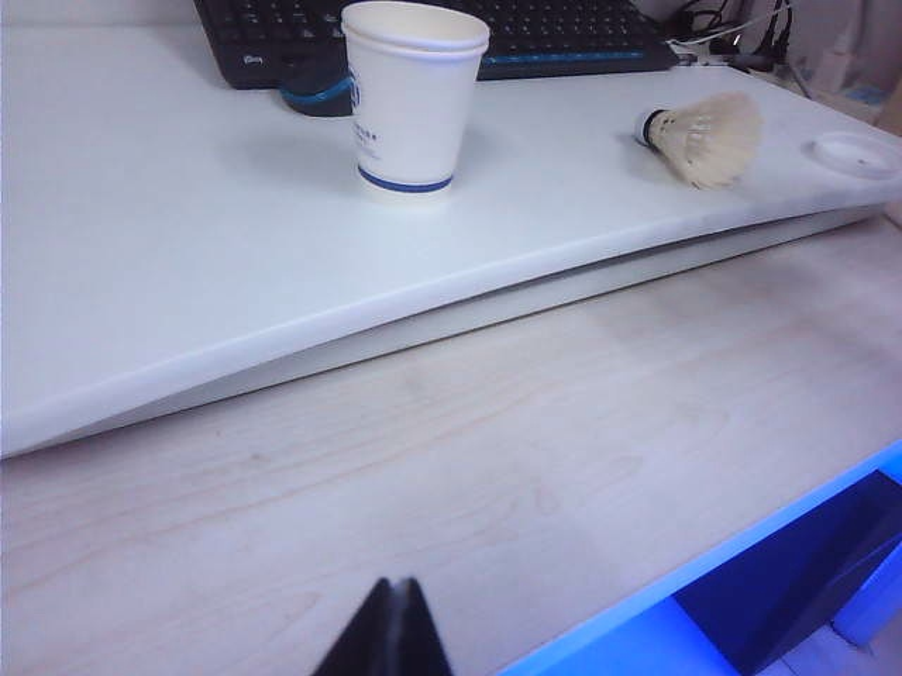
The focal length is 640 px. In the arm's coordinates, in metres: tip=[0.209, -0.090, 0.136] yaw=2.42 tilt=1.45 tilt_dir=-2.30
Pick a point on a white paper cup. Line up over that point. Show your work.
White paper cup: at (415, 55)
Going straight down, the gripper lands: below the picture
Error right in the picture: about -0.019 m
Error up in the picture: about 0.261 m
Picture right, in the arm's axes = (cos(yaw), sin(yaw)) = (cos(2.42), sin(2.42)) = (-0.751, 0.661)
Picture up, in the arm's axes = (-sin(yaw), cos(yaw)) = (-0.661, -0.751)
Move = error right * picture right + error up * picture up = -0.019 * (-0.751, 0.661) + 0.261 * (-0.661, -0.751) = (-0.158, -0.209) m
Target = tip + move = (0.209, -0.090) + (-0.158, -0.209) = (0.051, -0.299) m
Length of the move = sqrt((-0.158)^2 + (-0.209)^2) = 0.262 m
Lined up before moving (within 0.02 m)? 0.262 >= 0.02, so no
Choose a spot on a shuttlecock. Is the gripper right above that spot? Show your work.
Shuttlecock: at (709, 140)
Going straight down, the gripper lands: below the picture
Error right in the picture: about 0.176 m
Error up in the picture: about 0.383 m
Picture right, in the arm's axes = (cos(yaw), sin(yaw)) = (cos(2.42), sin(2.42)) = (-0.751, 0.661)
Picture up, in the arm's axes = (-sin(yaw), cos(yaw)) = (-0.661, -0.751)
Move = error right * picture right + error up * picture up = 0.176 * (-0.751, 0.661) + 0.383 * (-0.661, -0.751) = (-0.385, -0.171) m
Target = tip + move = (0.209, -0.090) + (-0.385, -0.171) = (-0.176, -0.261) m
Length of the move = sqrt((-0.385)^2 + (-0.171)^2) = 0.421 m
Lined up (within 0.02 m)? 0.421 >= 0.02, so no
